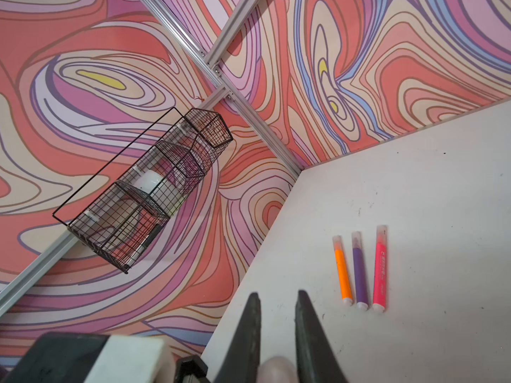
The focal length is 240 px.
Would lifting the orange pen located at (x=344, y=280) straight up in the picture leave it on the left side of the image? No
Do you disagree or agree: the gripper isn't to the left of the orange pen located at (x=344, y=280) in the wrist camera image. Disagree
Which of the gripper's sides, left or right, faces the pink pen located at (x=382, y=229) from the wrist camera's view? Right
